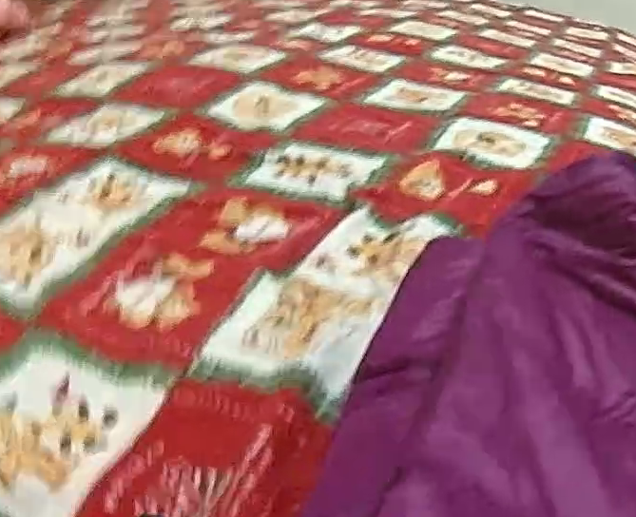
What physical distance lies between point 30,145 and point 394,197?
1.001 ft

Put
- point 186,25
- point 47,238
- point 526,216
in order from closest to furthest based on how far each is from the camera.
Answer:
point 526,216 → point 47,238 → point 186,25

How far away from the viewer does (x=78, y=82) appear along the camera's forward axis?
0.584 m

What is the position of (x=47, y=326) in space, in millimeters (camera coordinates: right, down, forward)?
(-129, 27, 254)

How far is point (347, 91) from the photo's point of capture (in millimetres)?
541

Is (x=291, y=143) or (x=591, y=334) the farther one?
(x=291, y=143)

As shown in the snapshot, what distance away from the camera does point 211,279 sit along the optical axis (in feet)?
0.948

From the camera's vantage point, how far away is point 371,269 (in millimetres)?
294

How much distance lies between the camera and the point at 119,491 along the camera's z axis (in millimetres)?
180

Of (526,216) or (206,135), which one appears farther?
(206,135)

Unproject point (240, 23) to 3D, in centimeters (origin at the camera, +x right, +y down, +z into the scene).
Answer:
(-12.4, -35.2, 82.1)

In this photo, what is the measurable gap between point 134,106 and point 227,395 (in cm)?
36.5

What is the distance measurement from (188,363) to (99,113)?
0.345 metres

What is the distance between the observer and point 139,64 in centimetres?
61.6

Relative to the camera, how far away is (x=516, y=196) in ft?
1.201

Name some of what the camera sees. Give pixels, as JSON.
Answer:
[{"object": "jacket", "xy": [626, 468]}]

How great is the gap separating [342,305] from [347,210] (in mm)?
92

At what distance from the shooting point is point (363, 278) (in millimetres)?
287
